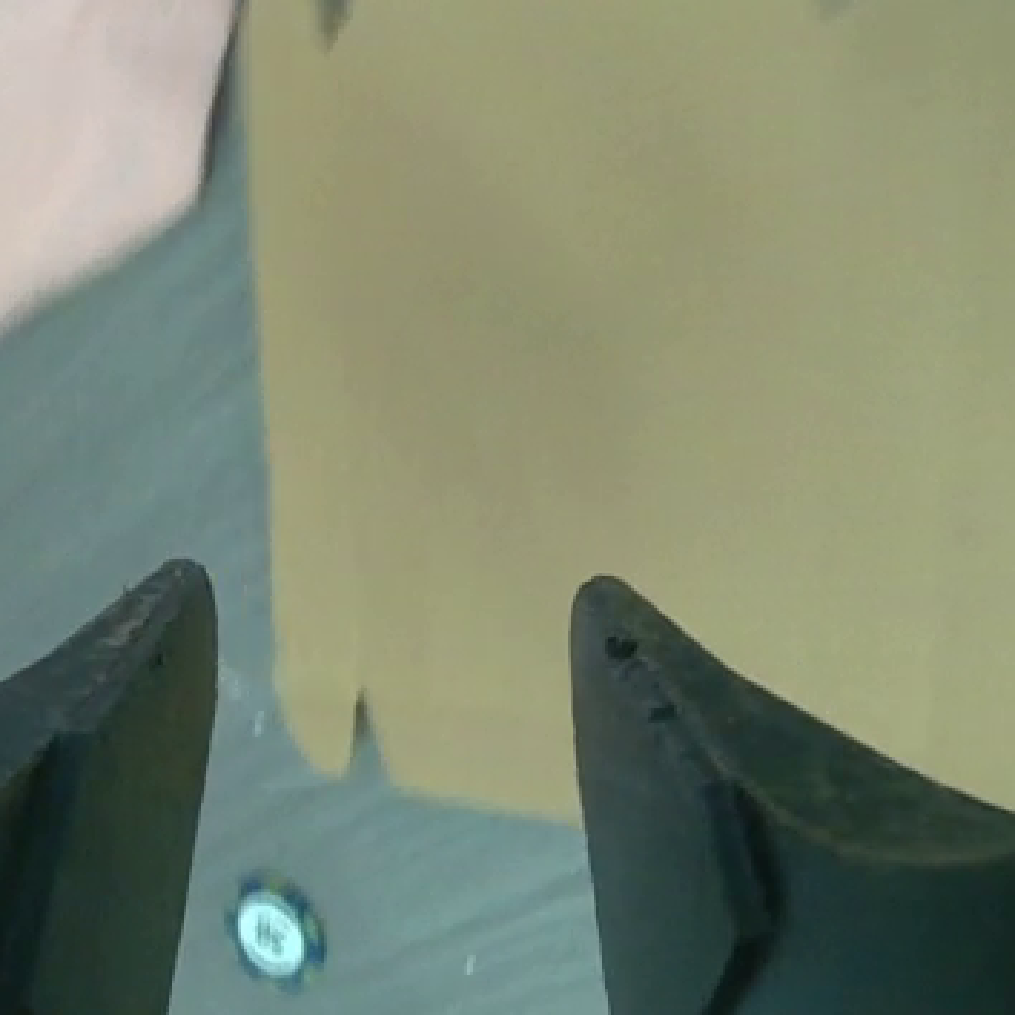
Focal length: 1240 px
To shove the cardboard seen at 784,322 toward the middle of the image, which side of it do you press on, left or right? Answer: right
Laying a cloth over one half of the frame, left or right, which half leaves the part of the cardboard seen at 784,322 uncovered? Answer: left
